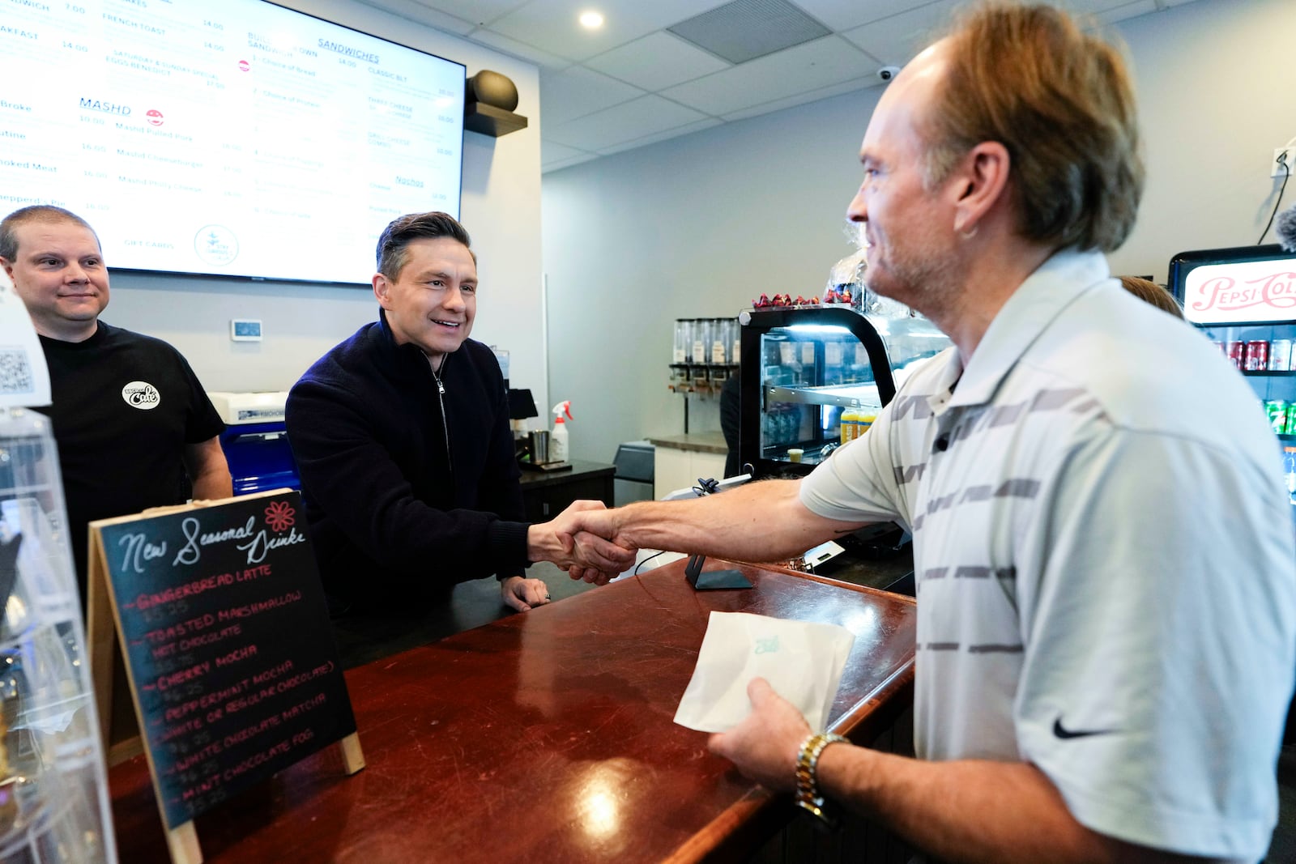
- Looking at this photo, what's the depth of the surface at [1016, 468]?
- roughly 34.7 inches
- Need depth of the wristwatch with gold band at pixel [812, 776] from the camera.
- roughly 37.8 inches
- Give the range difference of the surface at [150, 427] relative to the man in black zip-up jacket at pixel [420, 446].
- roughly 13.2 inches
